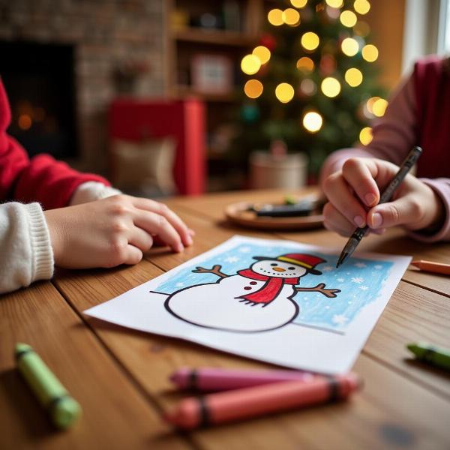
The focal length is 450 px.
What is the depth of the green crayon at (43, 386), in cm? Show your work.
Edges: (17, 343), (72, 426)
Physical size ≈ 5.7 cm
Size in pixels = √((72 - 17)² + (426 - 343)²) = 100 px
Depth = focal length × physical size / size in pixels = 450 × 5.7 / 100 = 25.6 cm
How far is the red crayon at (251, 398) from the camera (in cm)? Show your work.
Edges: (166, 418), (360, 382)
Physical size ≈ 10.7 cm
Size in pixels = √((360 - 166)² + (418 - 382)²) = 197 px
Depth = focal length × physical size / size in pixels = 450 × 10.7 / 197 = 24.4 cm
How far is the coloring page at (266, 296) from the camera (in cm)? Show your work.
Edges: (84, 312), (363, 347)
Physical size ≈ 24.6 cm
Size in pixels = √((363 - 84)² + (347 - 312)²) = 281 px
Depth = focal length × physical size / size in pixels = 450 × 24.6 / 281 = 39.4 cm
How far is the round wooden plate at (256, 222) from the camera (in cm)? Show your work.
Edges: (225, 211), (321, 225)
Physical size ≈ 14.8 cm
Size in pixels = √((321 - 225)² + (225 - 211)²) = 97 px
Depth = focal length × physical size / size in pixels = 450 × 14.8 / 97 = 68.7 cm
